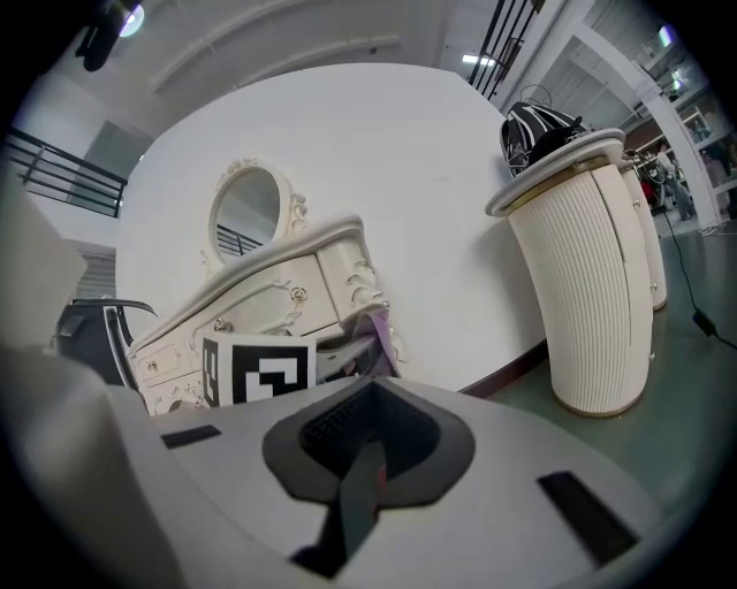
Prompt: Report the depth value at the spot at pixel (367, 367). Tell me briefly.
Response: The spot at pixel (367, 367) sits 18.2 centimeters from the camera.

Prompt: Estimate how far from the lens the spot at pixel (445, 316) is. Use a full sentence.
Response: In this image, the depth of the spot at pixel (445, 316) is roughly 66.6 centimeters.

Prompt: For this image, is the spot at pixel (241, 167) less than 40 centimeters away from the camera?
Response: no

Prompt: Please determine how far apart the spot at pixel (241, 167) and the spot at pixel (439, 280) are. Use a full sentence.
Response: The distance of the spot at pixel (241, 167) from the spot at pixel (439, 280) is about 114.1 centimeters.

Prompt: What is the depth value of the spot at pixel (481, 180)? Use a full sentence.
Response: The spot at pixel (481, 180) lies at roughly 67.6 centimeters from the camera.

